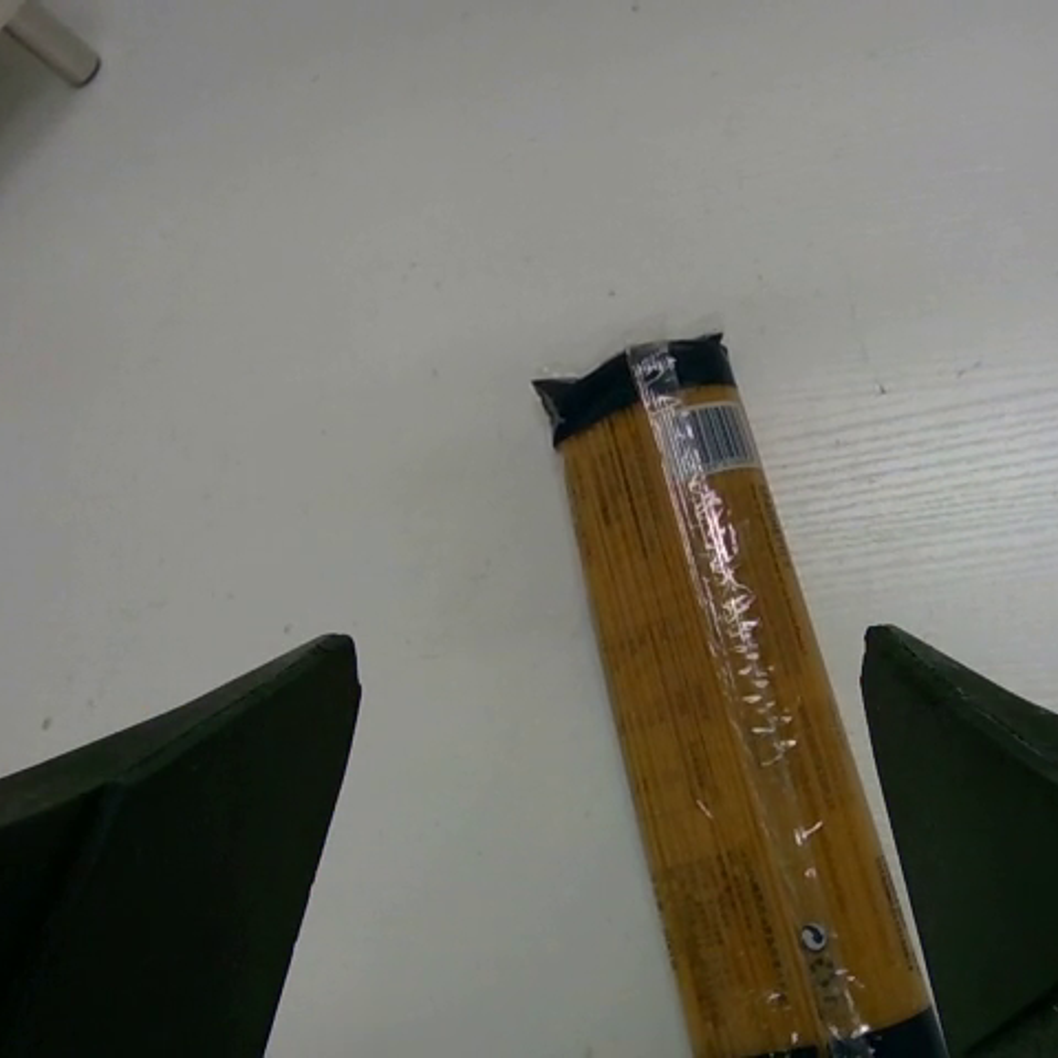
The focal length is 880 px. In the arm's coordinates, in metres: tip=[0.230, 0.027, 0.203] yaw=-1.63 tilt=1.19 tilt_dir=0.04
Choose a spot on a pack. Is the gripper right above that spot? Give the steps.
Pack: at (724, 750)
Spot straight below the gripper: (738, 723)
Offset right in the image ≈ -0.004 m
Offset up in the image ≈ -0.009 m
Image right, in the arm's axes = (cos(yaw), sin(yaw)) = (cos(-1.63), sin(-1.63)) = (-0.059, -0.998)
Image up, in the arm's axes = (-sin(yaw), cos(yaw)) = (0.998, -0.059)
Move = offset right × image right + offset up × image up = -0.004 × (-0.059, -0.998) + (-0.009) × (0.998, -0.059) = (-0.009, 0.005) m
Target = tip + move = (0.230, 0.027) + (-0.009, 0.005) = (0.221, 0.032) m
Length of the move = √((-0.009)² + 0.005²) = 0.010 m
Lined up (within 0.02 m)? 0.010 < 0.02, so yes
